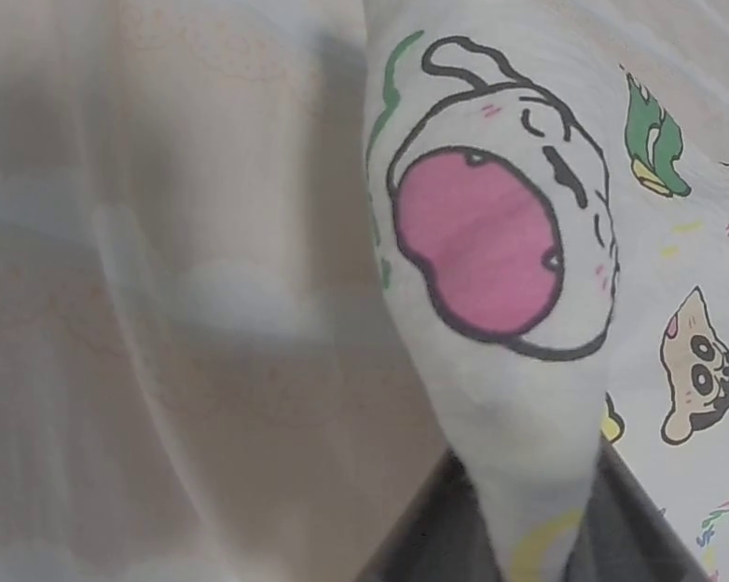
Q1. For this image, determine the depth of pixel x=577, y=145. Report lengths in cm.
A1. 6.0

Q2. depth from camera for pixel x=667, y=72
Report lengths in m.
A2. 0.205

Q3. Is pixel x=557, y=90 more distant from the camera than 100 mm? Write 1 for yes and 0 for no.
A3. 0

